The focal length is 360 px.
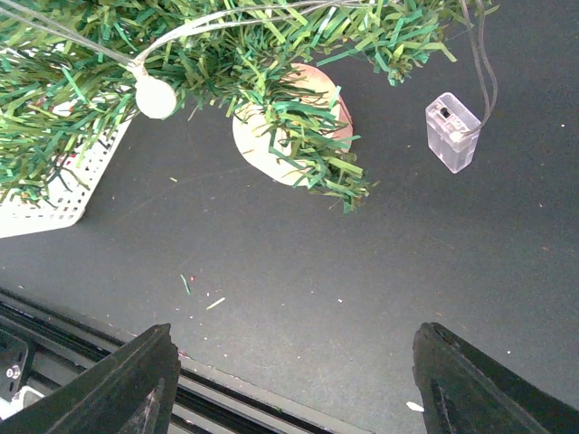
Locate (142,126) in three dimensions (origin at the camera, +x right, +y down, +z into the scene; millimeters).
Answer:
(-168, -108, 413)

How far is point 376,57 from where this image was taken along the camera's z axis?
0.326 feet

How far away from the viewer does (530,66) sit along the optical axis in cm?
27.2

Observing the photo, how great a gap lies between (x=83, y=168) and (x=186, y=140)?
0.397ft

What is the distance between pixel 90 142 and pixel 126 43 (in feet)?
0.157

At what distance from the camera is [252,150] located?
29.3cm

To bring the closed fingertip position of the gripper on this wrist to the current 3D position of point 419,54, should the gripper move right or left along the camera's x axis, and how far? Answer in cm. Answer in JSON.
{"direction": "right", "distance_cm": 3.5}

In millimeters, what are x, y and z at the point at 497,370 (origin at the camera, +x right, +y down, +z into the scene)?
(39, 28, 65)

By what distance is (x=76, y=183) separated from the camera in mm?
388

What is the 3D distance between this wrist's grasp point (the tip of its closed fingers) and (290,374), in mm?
232

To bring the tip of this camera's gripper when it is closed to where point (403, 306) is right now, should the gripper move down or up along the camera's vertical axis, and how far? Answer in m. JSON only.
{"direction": "down", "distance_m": 0.036}

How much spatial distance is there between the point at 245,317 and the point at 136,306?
13.2 centimetres

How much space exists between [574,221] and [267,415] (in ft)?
0.936

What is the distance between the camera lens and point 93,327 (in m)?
0.395

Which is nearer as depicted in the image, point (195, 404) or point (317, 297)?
point (317, 297)

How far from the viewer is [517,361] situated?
0.807ft

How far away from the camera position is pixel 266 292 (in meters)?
0.323

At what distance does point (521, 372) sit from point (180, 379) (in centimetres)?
29.2

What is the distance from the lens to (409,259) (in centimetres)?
28.3

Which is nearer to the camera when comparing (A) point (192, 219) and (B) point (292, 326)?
(B) point (292, 326)

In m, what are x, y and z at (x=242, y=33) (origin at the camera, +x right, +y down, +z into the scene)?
(-0.019, -0.083, 0.159)

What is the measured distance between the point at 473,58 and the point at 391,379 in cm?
26.8

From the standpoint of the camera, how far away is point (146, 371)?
0.246 feet

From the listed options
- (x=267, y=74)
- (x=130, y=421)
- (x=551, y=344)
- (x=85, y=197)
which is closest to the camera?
(x=130, y=421)

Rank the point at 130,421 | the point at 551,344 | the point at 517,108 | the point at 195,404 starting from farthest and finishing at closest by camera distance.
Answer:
1. the point at 195,404
2. the point at 517,108
3. the point at 551,344
4. the point at 130,421

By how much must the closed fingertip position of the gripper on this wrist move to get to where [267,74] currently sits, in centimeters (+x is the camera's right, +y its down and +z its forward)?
(-1.0, -9.0, 4.4)

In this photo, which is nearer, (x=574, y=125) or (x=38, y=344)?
(x=574, y=125)
